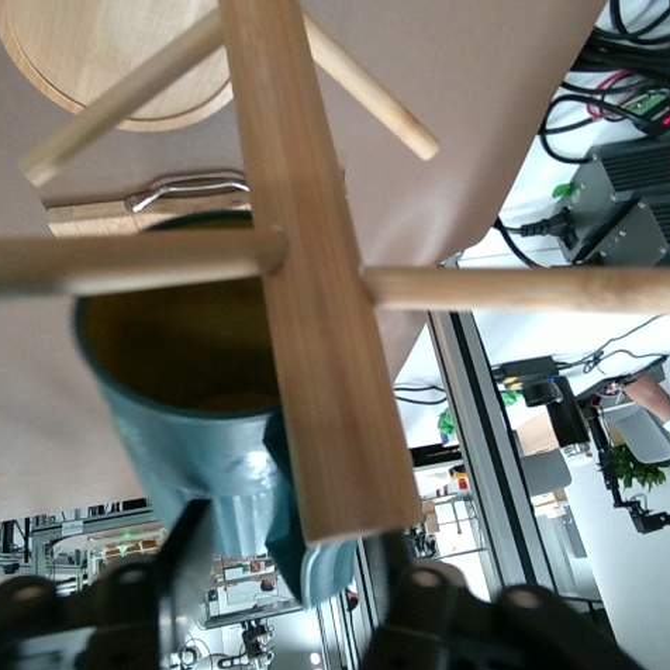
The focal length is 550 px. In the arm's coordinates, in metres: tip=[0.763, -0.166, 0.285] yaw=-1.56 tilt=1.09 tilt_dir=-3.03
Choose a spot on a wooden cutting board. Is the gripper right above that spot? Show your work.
Wooden cutting board: at (73, 48)
Spot straight below the gripper: (292, 550)
Gap right in the picture: about -0.073 m
Gap up in the picture: about -0.032 m (measured in the arm's xy plane; from this camera angle, the point appears above the landing spot)
Picture right, in the arm's axes = (cos(yaw), sin(yaw)) = (cos(-1.56), sin(-1.56)) = (0.011, -1.000)
Picture up, in the arm's axes = (-sin(yaw), cos(yaw)) = (1.000, 0.011)
Move = gap right * picture right + gap up * picture up = -0.073 * (0.011, -1.000) + (-0.032) * (1.000, 0.011) = (-0.033, 0.073) m
New position = tip + move = (0.763, -0.166) + (-0.033, 0.073) = (0.730, -0.093) m
Distance to move = sqrt((-0.033)^2 + 0.073^2) = 0.080 m
Lined up (within 0.02 m)? 0.080 >= 0.02, so no
